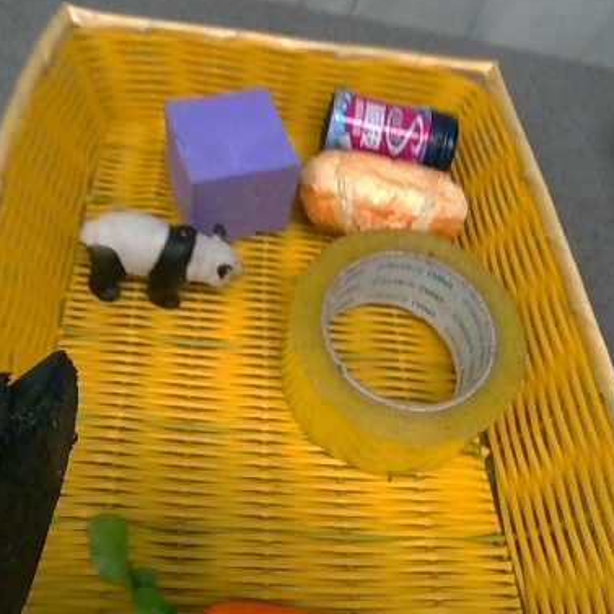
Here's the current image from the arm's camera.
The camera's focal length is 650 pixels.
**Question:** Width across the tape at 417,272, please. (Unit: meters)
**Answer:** 0.11 m

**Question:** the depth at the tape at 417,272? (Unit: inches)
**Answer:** 13 in

